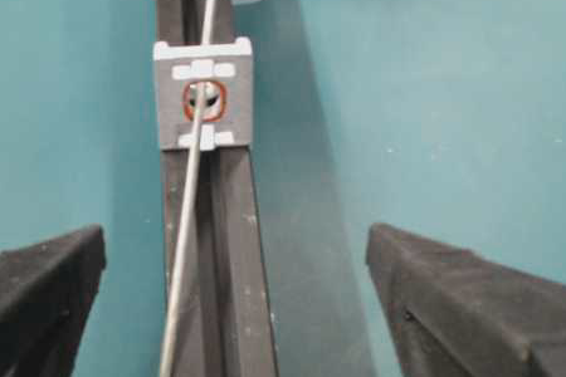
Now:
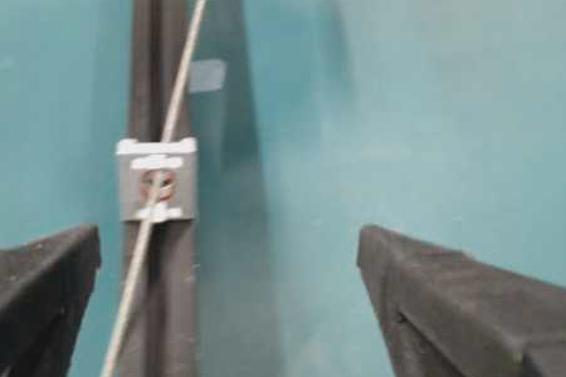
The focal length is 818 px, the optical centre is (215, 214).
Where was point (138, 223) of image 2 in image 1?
[183, 152]
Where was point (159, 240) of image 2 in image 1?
[209, 173]
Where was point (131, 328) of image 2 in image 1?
[182, 284]
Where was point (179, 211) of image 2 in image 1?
[231, 135]
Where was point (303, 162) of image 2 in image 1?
[367, 79]
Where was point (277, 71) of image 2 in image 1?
out of view
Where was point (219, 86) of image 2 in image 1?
out of view
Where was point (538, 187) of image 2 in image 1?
out of view
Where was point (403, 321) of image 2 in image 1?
on the gripper
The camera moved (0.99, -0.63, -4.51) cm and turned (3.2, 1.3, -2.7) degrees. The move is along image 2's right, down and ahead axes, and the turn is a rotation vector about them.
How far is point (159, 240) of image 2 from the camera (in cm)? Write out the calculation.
In image 1: (209, 173)
Lens distortion: small
With the camera's turn undone = (209, 173) rotated by (-3.2, -1.3, 2.7) degrees = (191, 218)
Shift in x = 191 - 159 = 32 px
Pixels from centre = 191 - 215 = -24 px
Depth = (focal length * move right - pixels from centre * move ahead) / shift = (818 * 0.99 - (-24) * (-4.51)) / 32 = (809.82 - 108.24) / 32 = 701.58 / 32 = 21.9 cm
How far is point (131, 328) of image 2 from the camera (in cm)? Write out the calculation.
In image 1: (182, 284)
Lens distortion: small
With the camera's turn undone = (182, 284) rotated by (-3.2, -1.3, 2.7) degrees = (159, 328)
Shift in x = 159 - 131 = 28 px
Pixels from centre = 159 - 215 = -56 px
Depth = (focal length * move right - pixels from centre * move ahead) / shift = (818 * 0.99 - (-56) * (-4.51)) / 28 = (809.82 - 252.56) / 28 = 557.26 / 28 = 19.9 cm
